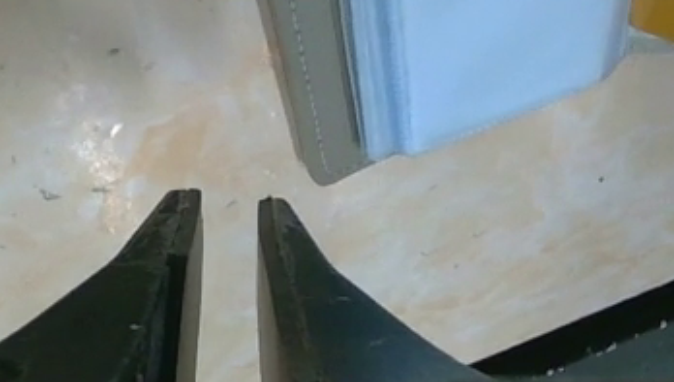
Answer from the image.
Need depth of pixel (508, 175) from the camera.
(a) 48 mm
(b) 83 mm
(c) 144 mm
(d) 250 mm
(d)
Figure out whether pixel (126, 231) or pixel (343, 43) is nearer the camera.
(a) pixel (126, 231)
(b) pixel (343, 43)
(b)
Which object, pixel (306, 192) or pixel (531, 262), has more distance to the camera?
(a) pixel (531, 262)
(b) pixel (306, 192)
(a)
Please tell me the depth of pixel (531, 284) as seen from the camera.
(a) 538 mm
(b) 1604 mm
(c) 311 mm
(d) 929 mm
(c)
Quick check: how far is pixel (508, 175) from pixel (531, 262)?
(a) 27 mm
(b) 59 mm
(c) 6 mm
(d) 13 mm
(b)
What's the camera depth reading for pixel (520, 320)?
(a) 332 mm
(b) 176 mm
(a)
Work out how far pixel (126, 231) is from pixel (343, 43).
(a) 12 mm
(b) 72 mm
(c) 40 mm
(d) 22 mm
(b)
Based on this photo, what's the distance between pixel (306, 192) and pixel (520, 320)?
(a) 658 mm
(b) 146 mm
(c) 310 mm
(b)
